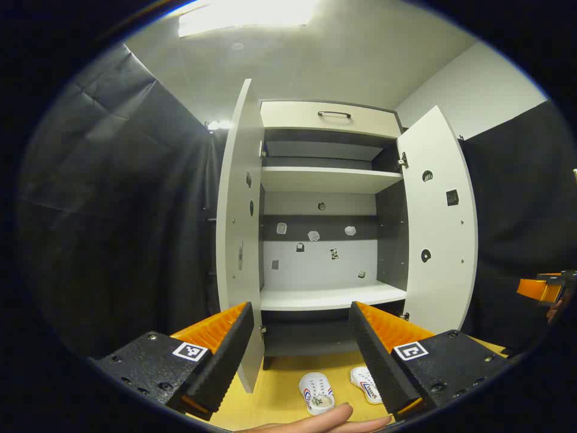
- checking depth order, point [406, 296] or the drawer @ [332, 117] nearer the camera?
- point [406, 296]
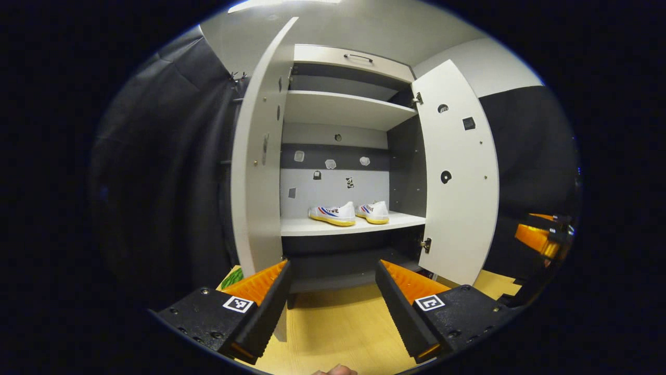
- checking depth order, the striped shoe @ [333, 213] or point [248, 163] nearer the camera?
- point [248, 163]
